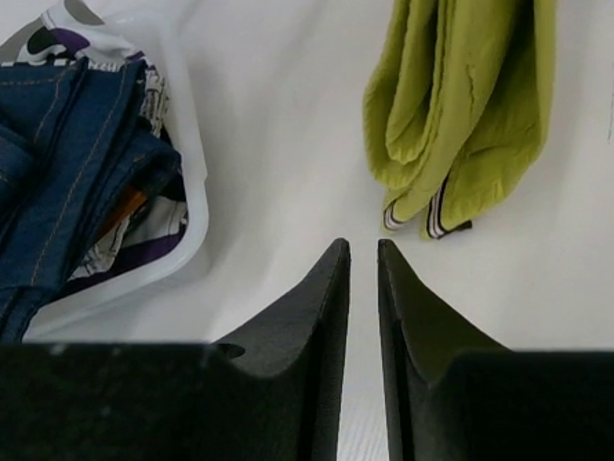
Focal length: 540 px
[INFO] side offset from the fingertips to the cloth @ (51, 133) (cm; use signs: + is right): -19.7
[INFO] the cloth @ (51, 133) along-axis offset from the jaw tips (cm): 15.5
